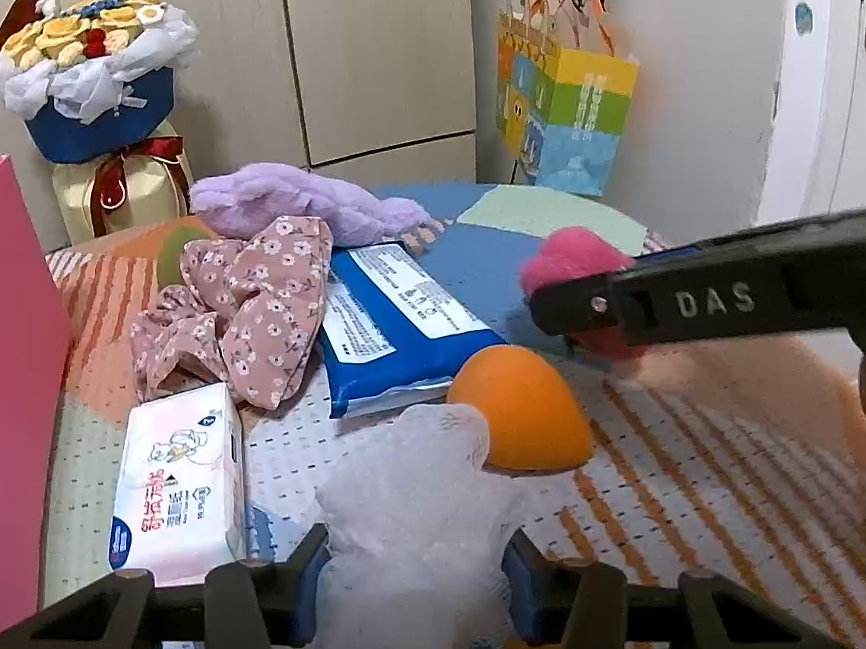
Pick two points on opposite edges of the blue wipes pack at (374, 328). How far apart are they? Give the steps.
Real size ~ 6.2 cm
Edges: (320, 337), (470, 313)
Size in the image = sqrt((470 - 320)**2 + (337 - 313)**2) = 152 px
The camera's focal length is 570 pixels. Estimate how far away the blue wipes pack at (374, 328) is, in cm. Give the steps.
Distance = focal length * real size / size in the image = 570 * 6.2 / 152 = 23.2 cm
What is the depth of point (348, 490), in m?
0.138
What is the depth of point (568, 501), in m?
0.188
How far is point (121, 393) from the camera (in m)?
0.245
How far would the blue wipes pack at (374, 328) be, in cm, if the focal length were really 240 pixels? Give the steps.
Distance = focal length * real size / size in the image = 240 * 6.2 / 152 = 9.8 cm
